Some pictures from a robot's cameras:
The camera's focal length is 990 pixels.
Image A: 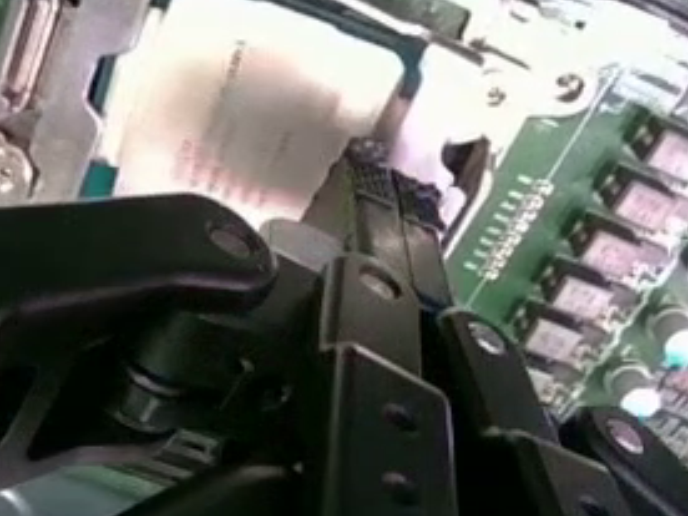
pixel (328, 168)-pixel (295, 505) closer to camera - Pixel (295, 505)
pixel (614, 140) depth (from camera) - 6.9 in
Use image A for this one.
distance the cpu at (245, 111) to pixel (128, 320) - 2.6 in
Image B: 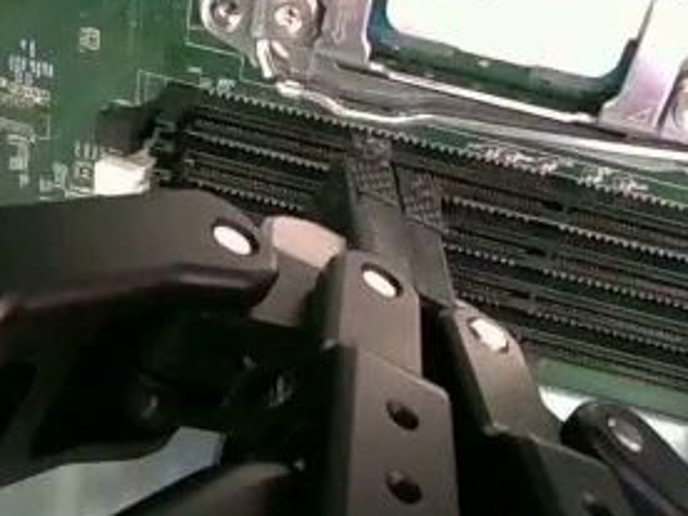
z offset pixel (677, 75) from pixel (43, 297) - 3.0 in
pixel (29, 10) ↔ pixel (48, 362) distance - 4.3 in
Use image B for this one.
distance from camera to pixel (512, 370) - 4.8 in
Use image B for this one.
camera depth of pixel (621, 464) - 4.4 in
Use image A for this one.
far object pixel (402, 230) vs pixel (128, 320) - Pixel (402, 230)
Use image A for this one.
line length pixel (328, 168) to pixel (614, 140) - 2.0 in
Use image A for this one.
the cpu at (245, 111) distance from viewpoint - 6.3 in
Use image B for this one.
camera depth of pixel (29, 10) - 7.2 in
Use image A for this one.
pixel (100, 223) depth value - 4.0 in
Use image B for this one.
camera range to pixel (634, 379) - 7.9 in
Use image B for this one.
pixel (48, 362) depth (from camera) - 3.7 in
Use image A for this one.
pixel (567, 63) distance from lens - 6.5 in
